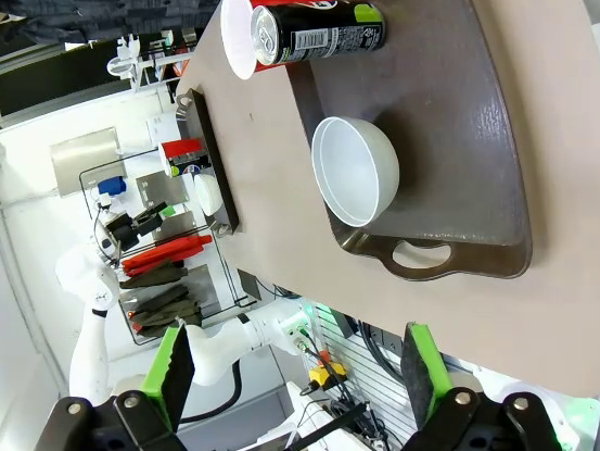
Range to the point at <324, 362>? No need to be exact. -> about 1070 mm
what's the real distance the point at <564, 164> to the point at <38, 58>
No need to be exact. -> about 4940 mm
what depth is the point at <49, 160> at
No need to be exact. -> about 3672 mm
